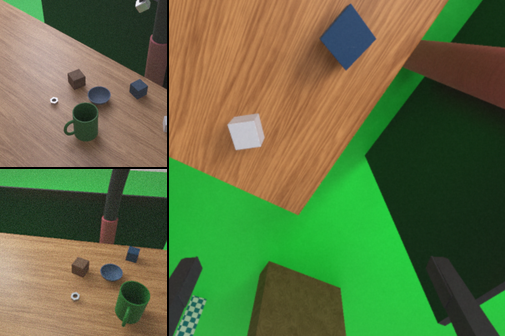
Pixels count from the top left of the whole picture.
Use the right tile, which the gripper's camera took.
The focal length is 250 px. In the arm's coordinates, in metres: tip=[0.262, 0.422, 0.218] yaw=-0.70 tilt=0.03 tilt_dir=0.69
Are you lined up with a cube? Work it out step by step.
Cube: pixel (347, 36)
Where the gripper would land: (310, 102)
Gap right in the picture ≈ 0.041 m
Gap up in the picture ≈ 0.078 m
Picture right, in the arm's axes = (cos(yaw), sin(yaw)) = (cos(-0.70), sin(-0.70)) = (0.765, -0.644)
Picture up, in the arm's axes = (-sin(yaw), cos(yaw)) = (0.644, 0.765)
Move = gap right * picture right + gap up * picture up = 0.041 * (0.765, -0.644) + 0.078 * (0.644, 0.765) = (0.082, 0.033) m
Target = tip + move = (0.262, 0.422) + (0.082, 0.033) = (0.344, 0.455) m
Length of the move = sqrt(0.082^2 + 0.033^2) = 0.088 m
Lined up (within 0.02 m)? 0.088 >= 0.02, so no
